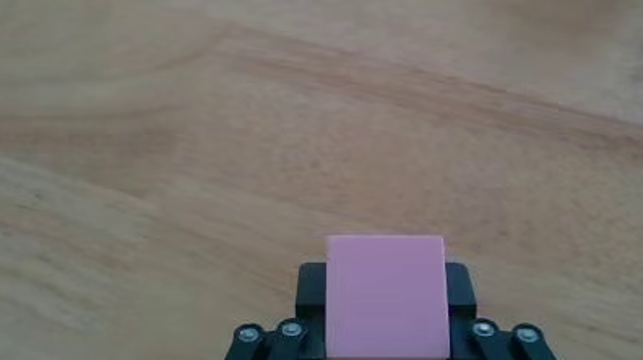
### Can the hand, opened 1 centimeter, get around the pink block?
no

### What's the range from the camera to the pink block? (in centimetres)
15.3 centimeters

